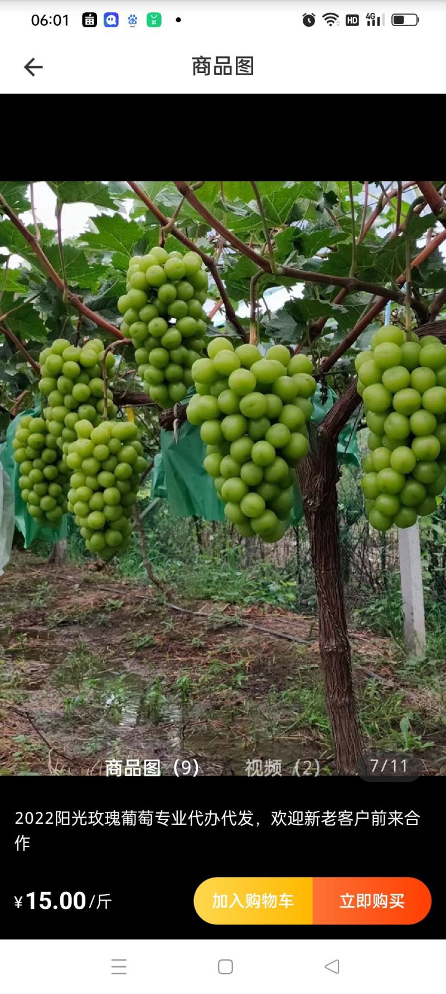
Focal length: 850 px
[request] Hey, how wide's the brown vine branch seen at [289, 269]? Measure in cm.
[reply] 1.3 centimetres.
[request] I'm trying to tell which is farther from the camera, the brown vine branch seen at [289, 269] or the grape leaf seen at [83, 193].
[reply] The grape leaf.
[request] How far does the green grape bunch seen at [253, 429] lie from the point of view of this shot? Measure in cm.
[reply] 87.2 centimetres.
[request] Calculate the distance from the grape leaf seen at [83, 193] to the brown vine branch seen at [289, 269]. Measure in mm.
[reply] 430 millimetres.
